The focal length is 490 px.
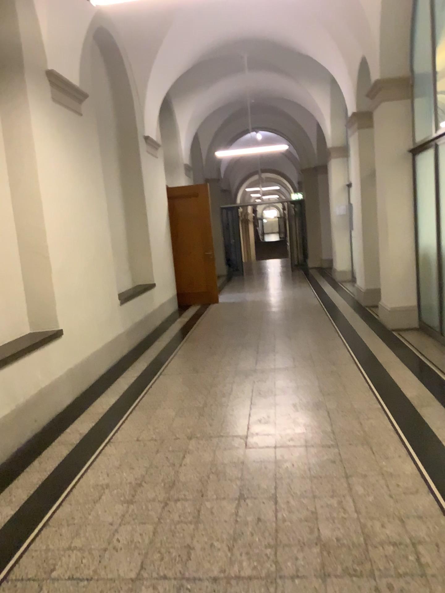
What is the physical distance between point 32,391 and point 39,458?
0.63 meters

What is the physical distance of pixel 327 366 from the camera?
495 centimetres

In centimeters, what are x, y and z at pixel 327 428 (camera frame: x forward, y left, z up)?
(346, -73, -94)

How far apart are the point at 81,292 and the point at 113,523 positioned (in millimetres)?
2750

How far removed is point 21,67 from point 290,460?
3.86 metres

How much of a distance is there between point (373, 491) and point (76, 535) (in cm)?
155

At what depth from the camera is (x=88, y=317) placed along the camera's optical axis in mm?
4961

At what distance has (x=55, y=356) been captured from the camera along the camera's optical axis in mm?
4316

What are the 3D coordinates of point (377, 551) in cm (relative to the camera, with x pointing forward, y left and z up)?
(216, -68, -113)

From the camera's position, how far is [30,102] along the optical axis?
14.1ft

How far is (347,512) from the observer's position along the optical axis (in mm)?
2457

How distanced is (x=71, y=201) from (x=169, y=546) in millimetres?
3530

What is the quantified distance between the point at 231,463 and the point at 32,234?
266 cm

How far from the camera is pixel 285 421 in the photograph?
365 cm

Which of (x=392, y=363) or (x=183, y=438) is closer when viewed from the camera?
(x=183, y=438)

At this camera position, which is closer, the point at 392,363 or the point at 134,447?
the point at 134,447

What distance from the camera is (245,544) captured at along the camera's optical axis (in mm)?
2287

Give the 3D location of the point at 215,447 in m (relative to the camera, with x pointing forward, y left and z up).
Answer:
(3.32, 0.05, -1.03)

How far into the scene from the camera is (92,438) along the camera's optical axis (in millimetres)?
3656

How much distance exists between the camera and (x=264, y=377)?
4.73 metres
